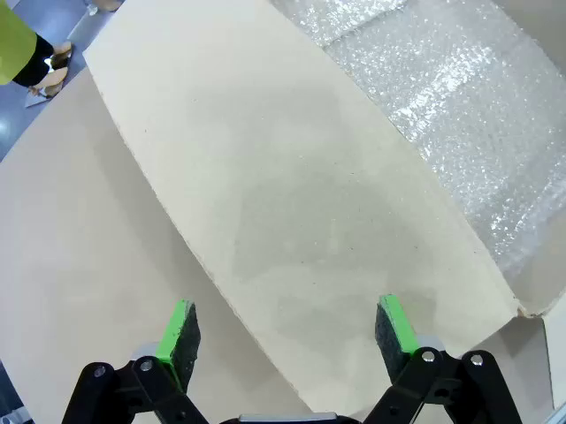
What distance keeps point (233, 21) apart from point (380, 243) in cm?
14.9

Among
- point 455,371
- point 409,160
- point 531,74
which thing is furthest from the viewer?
point 531,74

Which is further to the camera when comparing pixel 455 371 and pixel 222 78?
pixel 222 78

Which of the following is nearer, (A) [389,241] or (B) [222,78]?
(A) [389,241]

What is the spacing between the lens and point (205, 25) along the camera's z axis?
6.64 inches

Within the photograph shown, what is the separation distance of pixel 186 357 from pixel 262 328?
0.061m

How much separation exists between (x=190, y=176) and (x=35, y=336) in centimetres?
28.6

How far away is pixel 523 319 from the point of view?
0.693ft

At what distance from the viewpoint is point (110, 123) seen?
27.1 cm

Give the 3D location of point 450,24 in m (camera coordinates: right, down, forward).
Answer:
(0.159, -0.183, 0.235)

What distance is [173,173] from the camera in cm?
17.8

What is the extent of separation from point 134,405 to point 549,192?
1.039ft

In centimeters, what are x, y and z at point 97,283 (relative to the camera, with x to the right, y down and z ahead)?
(-17.1, 6.2, 25.7)

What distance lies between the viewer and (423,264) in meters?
0.140

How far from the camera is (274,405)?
230 millimetres

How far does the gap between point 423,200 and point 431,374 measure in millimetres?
82

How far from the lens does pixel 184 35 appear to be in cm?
17.3

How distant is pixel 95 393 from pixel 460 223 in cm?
16.0

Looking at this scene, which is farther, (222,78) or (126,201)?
(126,201)

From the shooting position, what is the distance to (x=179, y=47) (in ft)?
0.572

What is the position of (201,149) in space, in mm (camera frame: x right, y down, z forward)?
(-46, -37, 172)

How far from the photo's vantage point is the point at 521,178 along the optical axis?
0.704 ft

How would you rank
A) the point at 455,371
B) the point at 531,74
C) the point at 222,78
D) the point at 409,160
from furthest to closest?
1. the point at 531,74
2. the point at 222,78
3. the point at 409,160
4. the point at 455,371
